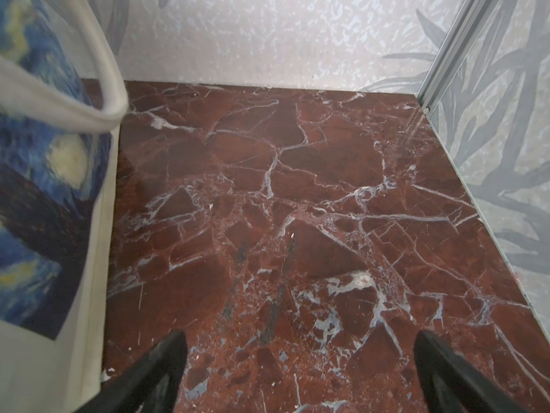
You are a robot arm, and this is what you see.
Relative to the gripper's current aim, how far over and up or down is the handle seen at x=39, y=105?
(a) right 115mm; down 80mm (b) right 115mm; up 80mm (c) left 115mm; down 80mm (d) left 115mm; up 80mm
(d)
